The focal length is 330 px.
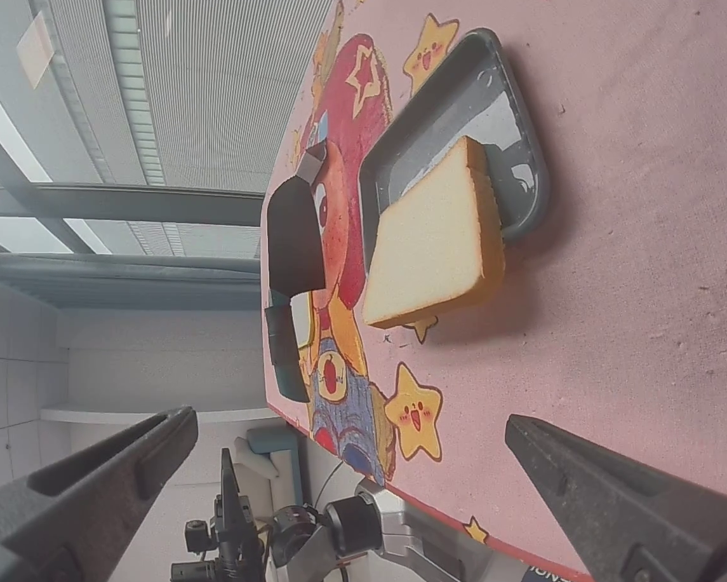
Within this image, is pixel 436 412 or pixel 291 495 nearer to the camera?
pixel 436 412

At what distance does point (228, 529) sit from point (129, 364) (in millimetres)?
3852

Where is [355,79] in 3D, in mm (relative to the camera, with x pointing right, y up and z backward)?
(-8, 219, -300)

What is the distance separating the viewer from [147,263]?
2.026m

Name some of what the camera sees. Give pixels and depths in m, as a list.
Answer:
- bread [437, 240]: 0.145 m

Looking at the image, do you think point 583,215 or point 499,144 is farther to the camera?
point 499,144

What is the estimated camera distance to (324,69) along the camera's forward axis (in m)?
0.403

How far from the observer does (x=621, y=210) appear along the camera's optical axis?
0.092 metres

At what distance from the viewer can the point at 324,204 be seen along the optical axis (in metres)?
0.389

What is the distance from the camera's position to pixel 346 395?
325mm

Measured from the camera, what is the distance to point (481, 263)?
11.6 centimetres

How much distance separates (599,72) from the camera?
8.9 cm

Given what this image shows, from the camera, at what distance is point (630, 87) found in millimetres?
80

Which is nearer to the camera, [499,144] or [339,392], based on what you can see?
[499,144]

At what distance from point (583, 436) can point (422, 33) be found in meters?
0.251

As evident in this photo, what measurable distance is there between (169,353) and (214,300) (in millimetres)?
1115

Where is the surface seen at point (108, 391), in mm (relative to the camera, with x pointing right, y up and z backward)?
(-2845, -1197, -3074)

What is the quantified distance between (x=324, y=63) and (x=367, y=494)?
2.094 feet
